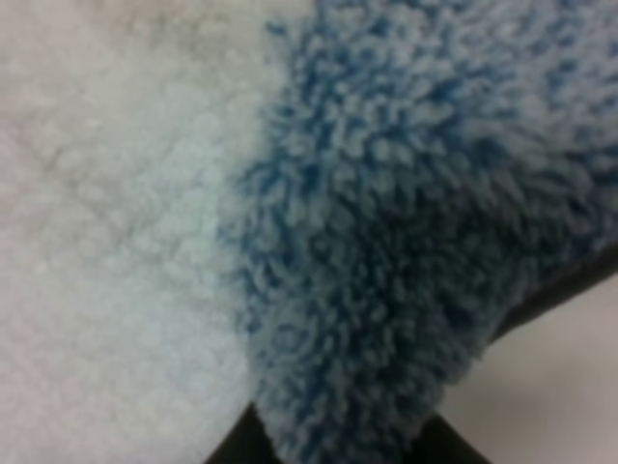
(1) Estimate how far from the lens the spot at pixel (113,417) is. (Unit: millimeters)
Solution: ~114 millimeters.
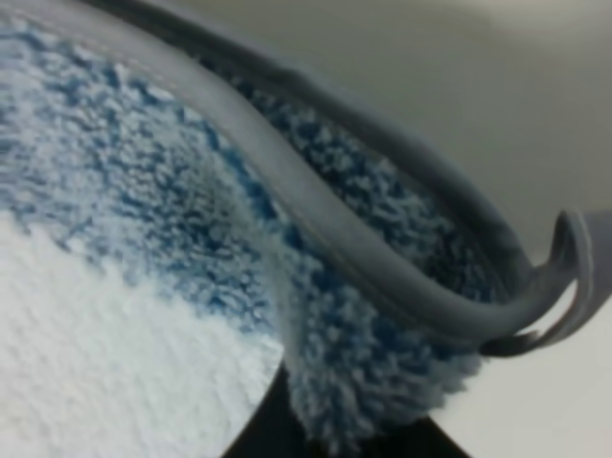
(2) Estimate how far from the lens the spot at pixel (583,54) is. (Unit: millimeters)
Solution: ~118 millimeters.
